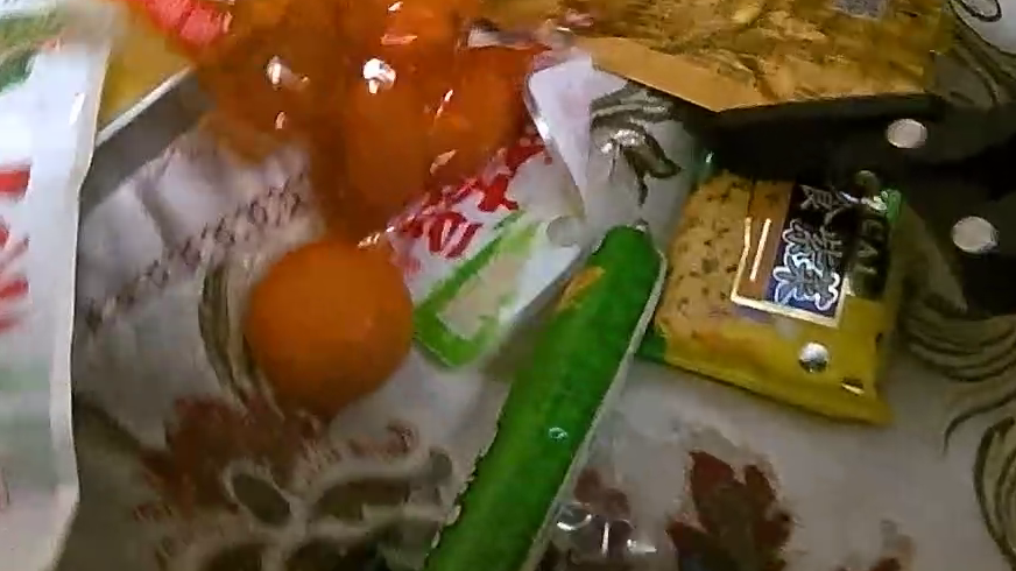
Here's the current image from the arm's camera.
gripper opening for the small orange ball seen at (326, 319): 36 millimetres
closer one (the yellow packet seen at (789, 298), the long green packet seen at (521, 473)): The long green packet
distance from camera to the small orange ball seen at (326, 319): 161 millimetres
